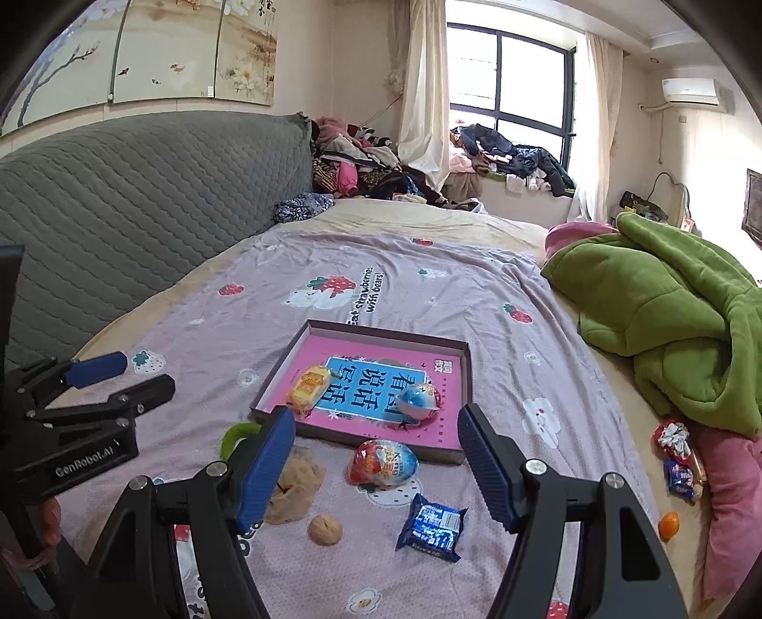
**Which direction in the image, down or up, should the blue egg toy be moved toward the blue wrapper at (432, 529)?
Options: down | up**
down

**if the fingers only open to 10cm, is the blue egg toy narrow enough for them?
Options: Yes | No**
Yes

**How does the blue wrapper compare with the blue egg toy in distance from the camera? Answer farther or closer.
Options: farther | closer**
closer

